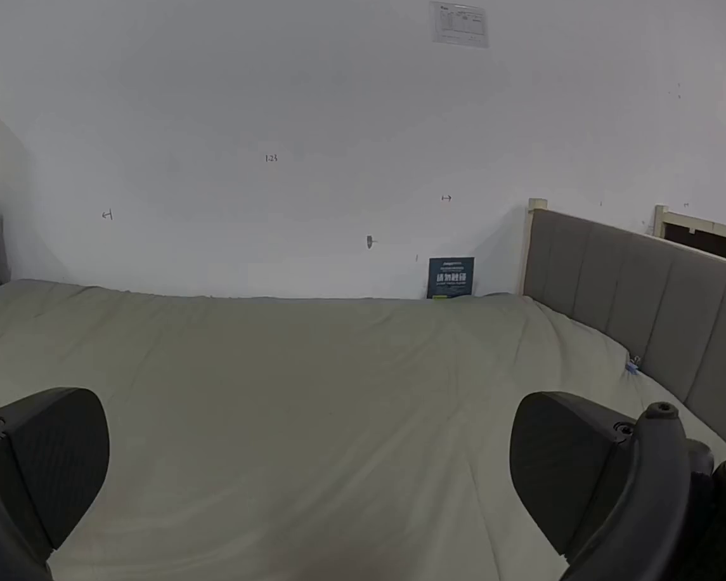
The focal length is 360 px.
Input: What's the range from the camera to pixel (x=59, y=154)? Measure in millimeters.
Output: approx. 966mm
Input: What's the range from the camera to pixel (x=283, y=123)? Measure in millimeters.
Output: approx. 1063mm
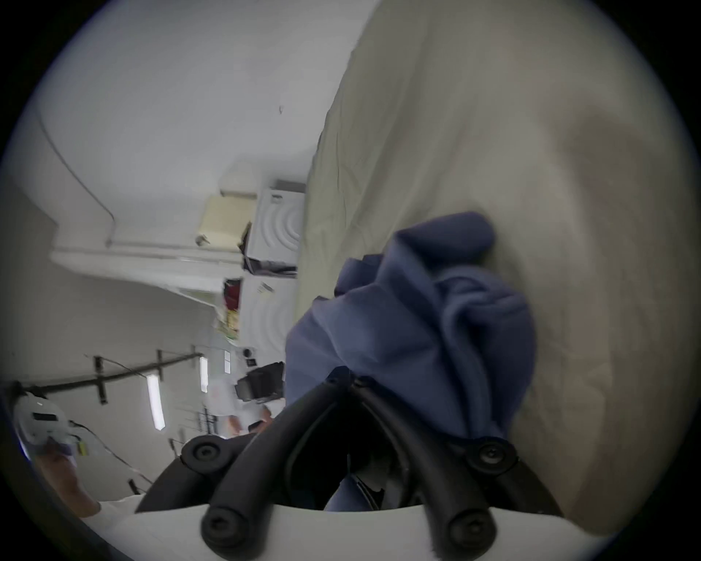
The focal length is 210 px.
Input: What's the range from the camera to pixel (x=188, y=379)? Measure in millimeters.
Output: approx. 3689mm
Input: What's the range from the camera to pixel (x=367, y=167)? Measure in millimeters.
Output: approx. 180mm
